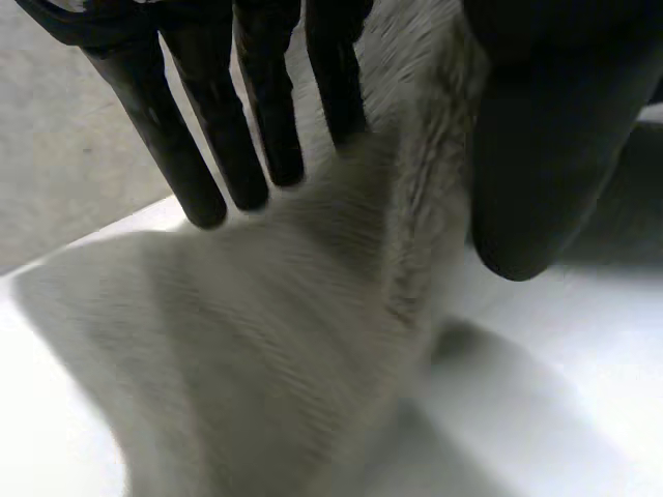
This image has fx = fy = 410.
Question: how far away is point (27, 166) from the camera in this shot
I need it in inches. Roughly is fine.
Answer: 20 in

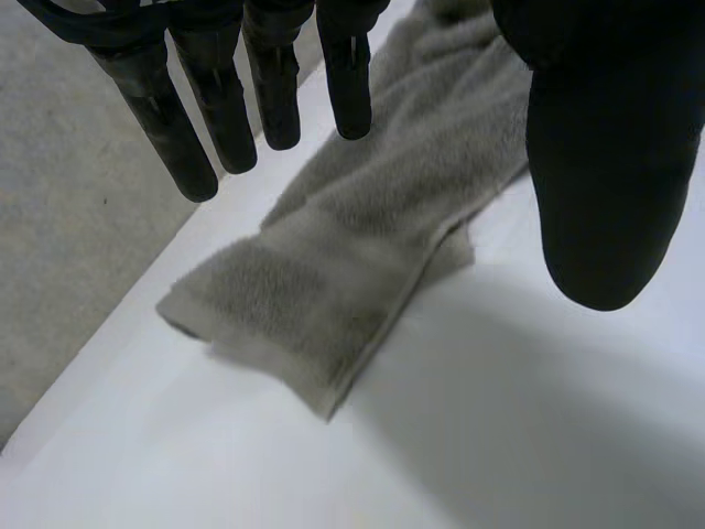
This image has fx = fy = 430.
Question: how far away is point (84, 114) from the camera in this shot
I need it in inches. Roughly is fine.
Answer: 22 in

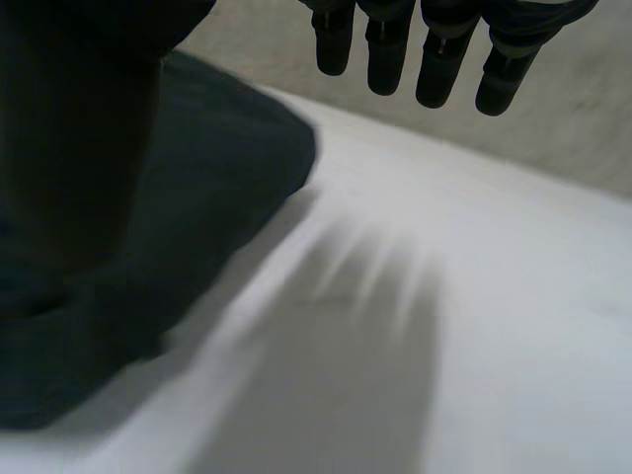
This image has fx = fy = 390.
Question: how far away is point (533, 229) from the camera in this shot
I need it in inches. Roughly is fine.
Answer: 15 in

